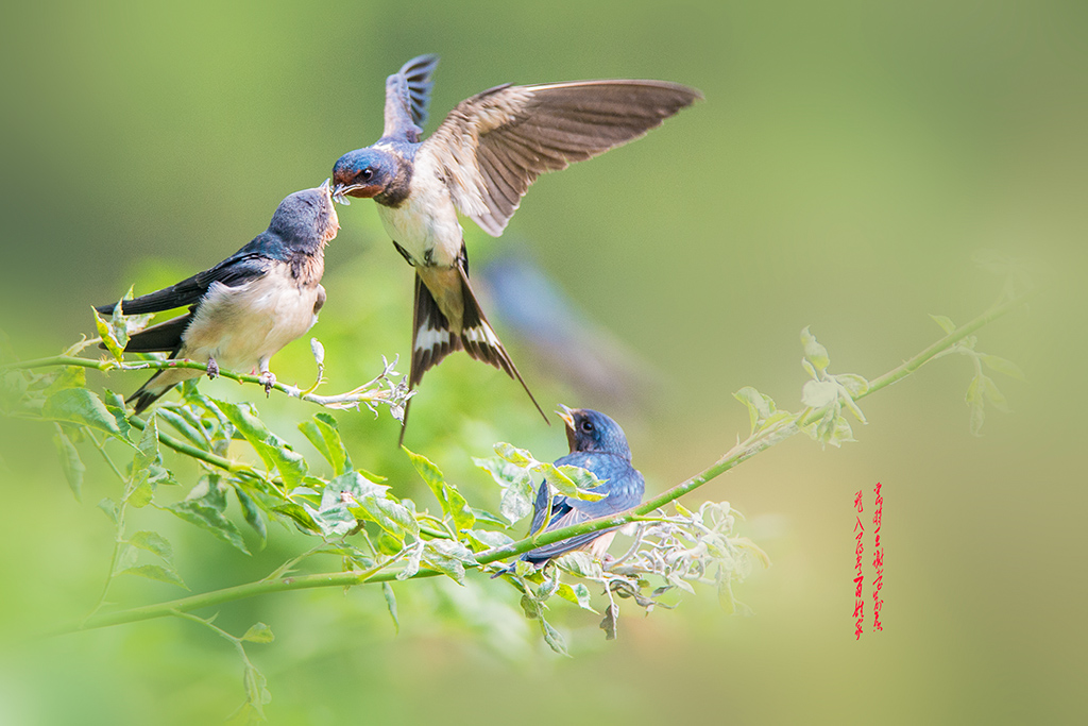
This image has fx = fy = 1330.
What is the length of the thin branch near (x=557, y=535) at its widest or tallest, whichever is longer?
52.0 cm
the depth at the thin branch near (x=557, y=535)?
66.2 cm
